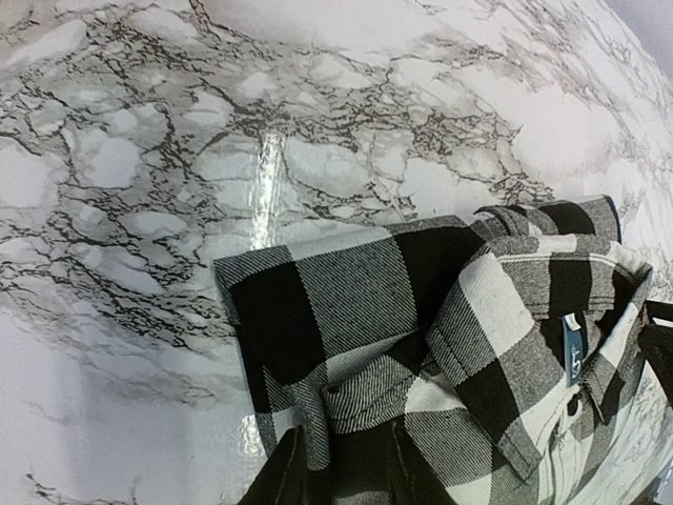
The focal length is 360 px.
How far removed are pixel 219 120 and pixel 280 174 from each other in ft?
0.11

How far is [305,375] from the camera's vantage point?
0.405 ft

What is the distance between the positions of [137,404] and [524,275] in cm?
16.7

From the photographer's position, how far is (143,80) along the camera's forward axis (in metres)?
0.12

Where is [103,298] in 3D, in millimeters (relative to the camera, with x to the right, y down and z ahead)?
(-93, 15, 115)

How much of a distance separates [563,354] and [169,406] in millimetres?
176

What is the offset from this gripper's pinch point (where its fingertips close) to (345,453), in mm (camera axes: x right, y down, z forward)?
(0, 22, 31)

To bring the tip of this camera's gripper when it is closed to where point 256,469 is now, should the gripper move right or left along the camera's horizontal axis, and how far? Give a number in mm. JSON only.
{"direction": "left", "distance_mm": 40}

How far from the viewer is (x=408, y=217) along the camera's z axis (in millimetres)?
165

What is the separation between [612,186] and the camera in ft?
0.82

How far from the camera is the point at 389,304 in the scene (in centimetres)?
13.2

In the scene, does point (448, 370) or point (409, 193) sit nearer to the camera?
point (448, 370)

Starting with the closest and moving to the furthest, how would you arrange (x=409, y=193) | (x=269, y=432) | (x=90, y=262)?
(x=90, y=262), (x=269, y=432), (x=409, y=193)

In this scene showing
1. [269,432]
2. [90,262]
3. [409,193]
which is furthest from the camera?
[409,193]

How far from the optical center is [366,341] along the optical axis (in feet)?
0.43

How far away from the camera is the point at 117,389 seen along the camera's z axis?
0.380 feet

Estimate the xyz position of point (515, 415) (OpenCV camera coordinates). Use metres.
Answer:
(0.074, 0.067, 0.130)

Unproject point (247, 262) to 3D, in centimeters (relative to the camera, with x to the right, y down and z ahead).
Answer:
(-3.4, 0.1, 12.5)

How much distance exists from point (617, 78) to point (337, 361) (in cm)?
41.9

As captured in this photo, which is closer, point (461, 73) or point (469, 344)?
point (469, 344)

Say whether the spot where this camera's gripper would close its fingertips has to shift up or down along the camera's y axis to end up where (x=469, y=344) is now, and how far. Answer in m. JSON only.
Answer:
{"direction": "up", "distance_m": 0.022}

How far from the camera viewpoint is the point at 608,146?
9.87 inches

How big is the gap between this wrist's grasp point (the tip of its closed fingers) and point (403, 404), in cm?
4.2

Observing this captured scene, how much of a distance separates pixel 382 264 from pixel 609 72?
0.36 meters

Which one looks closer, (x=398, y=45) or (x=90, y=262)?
(x=90, y=262)

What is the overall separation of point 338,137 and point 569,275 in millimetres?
126

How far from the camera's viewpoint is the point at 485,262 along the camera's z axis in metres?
0.12
